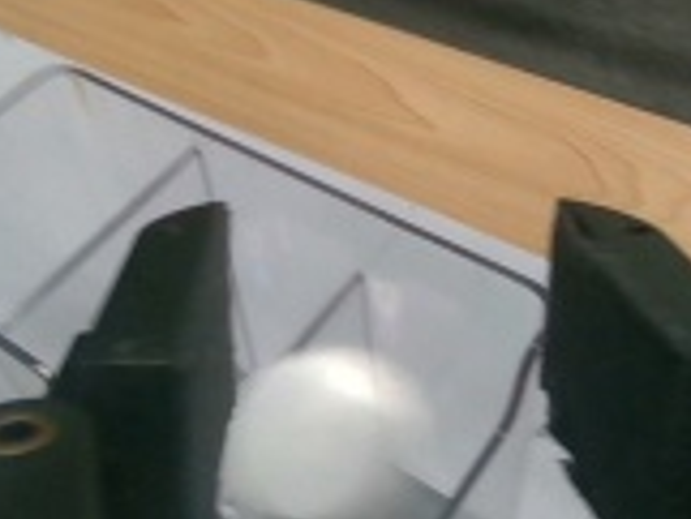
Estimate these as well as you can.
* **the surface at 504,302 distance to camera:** 16.8 cm
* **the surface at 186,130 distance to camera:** 19.1 cm
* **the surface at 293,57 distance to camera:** 39.9 cm
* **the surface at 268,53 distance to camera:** 40.1 cm
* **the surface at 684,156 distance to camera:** 34.6 cm
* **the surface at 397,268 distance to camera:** 18.1 cm
